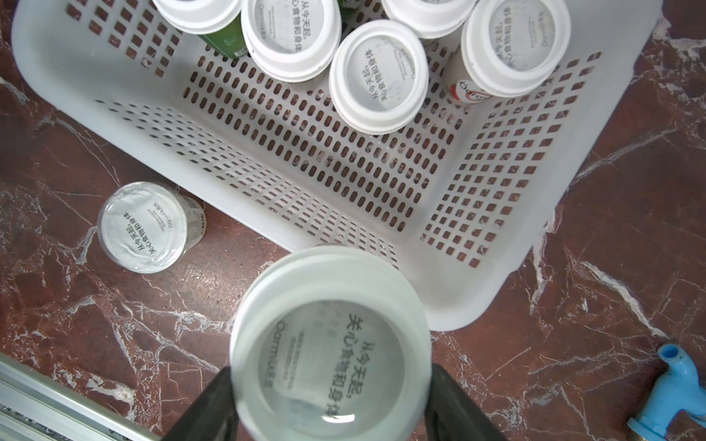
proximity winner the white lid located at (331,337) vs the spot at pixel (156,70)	white lid located at (331,337)
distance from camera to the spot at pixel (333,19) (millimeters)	188
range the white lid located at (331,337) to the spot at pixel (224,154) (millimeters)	195
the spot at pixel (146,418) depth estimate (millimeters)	282
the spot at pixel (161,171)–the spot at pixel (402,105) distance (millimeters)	169
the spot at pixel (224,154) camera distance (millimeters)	227
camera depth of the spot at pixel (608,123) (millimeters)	302
